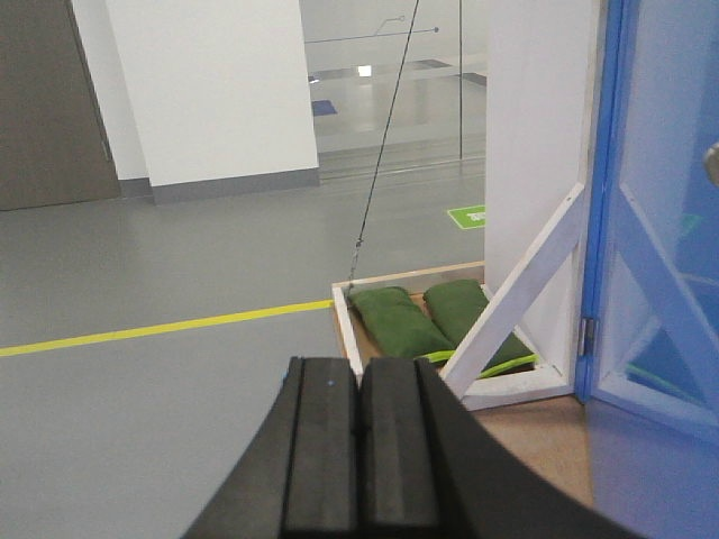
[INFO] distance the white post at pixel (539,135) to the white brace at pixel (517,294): 40.9 cm
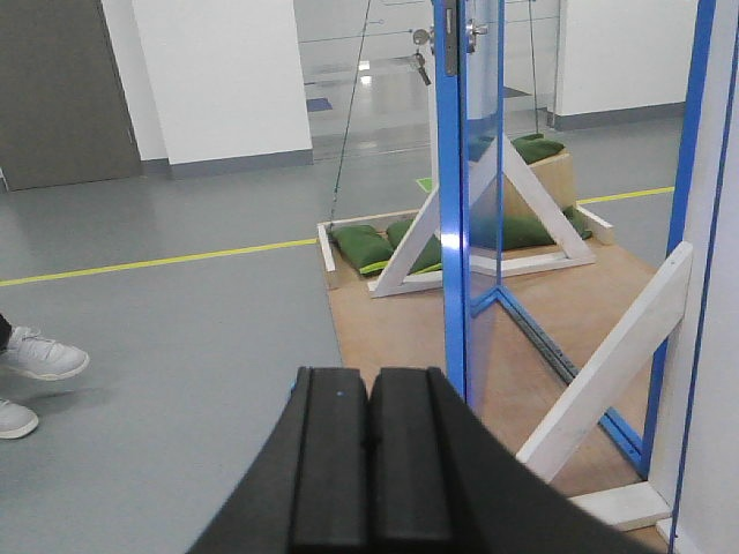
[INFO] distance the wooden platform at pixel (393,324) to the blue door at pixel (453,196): 94.0 cm
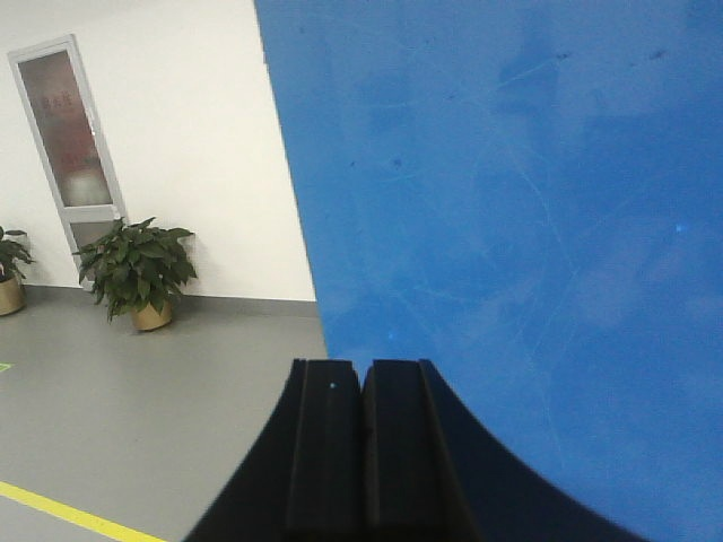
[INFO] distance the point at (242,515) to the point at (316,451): 1.6 cm
